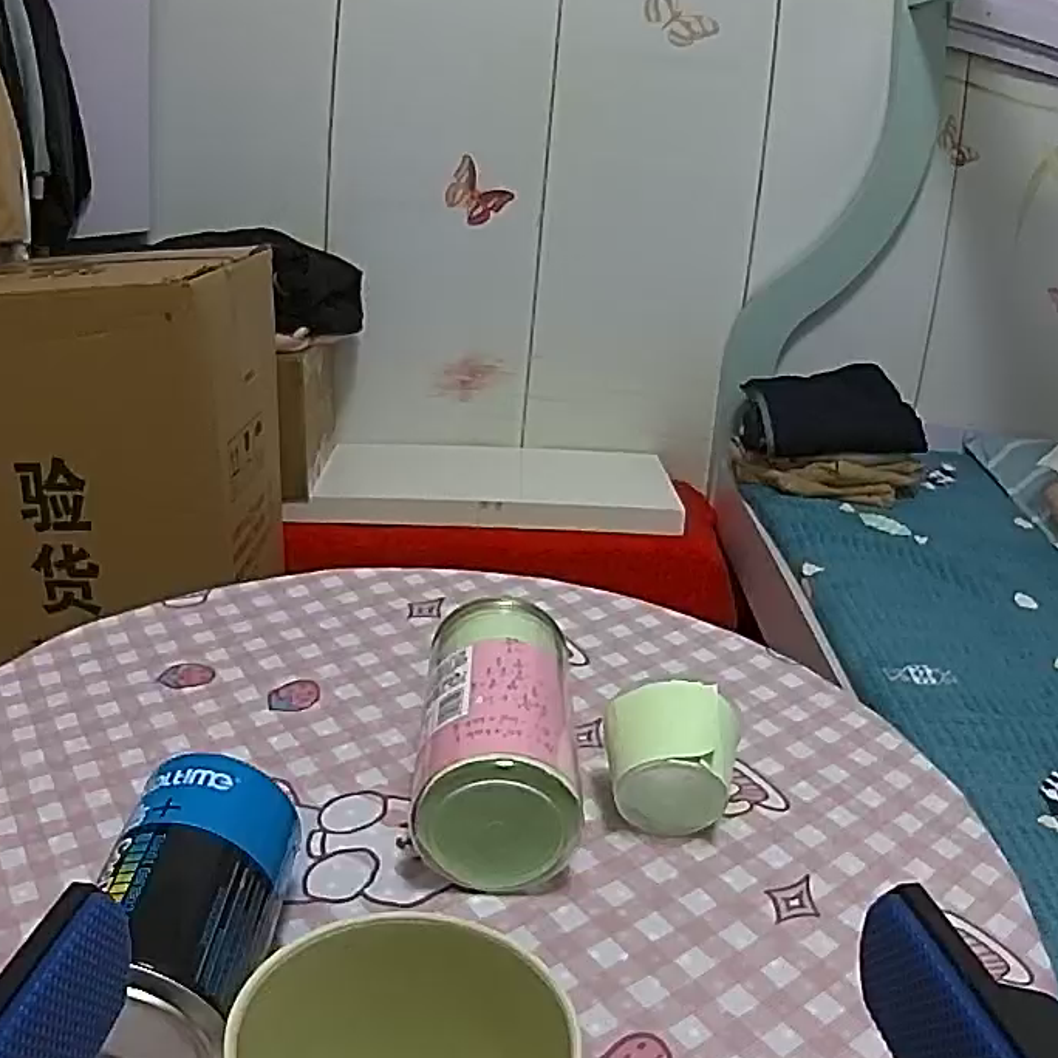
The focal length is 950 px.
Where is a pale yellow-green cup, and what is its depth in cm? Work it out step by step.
Location: (668, 730)
Endpoints: (672, 681), (672, 834)
Apparent span = 834 − 681 = 153 px
True span ≈ 6.7 cm
Depth = focal length × true span ÷ apparent span = 950 × 6.7 ÷ 153 = 41.6 cm
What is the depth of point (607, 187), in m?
1.595
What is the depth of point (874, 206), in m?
1.556
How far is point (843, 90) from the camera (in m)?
1.477
